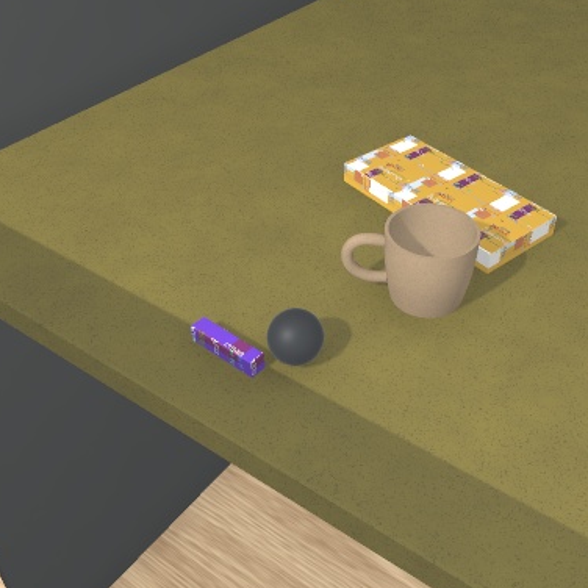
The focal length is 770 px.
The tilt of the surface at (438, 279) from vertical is 4°.
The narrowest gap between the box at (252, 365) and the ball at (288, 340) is 0.005 metres.
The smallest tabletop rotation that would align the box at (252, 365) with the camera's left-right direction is 41°.
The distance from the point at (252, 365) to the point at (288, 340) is 0.034 metres.
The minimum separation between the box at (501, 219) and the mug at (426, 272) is 0.024 metres.
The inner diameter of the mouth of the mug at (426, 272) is 0.070 metres.
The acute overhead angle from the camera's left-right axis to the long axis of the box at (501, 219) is 53°.
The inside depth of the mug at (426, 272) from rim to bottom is 0.063 metres.
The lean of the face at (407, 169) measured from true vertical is 90°.
